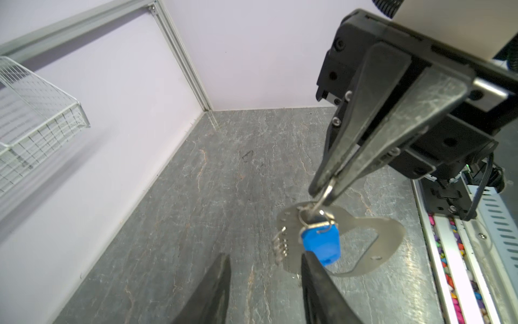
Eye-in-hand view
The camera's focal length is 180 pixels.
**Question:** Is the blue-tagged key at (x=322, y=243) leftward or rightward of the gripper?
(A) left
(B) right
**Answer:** B

